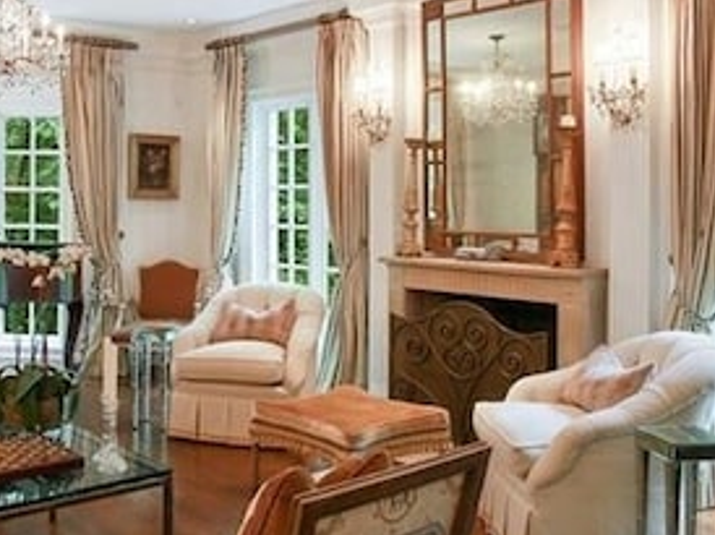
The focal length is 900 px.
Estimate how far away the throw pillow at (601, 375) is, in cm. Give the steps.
Edges: (563, 380), (647, 379)
Actual span ~ 36.5 cm
Apparent span = sqrt((647 - 563)**2 + (380 - 379)**2) = 84 px
Depth = focal length * actual span / apparent span = 900 * 36.5 / 84 = 391.1 cm
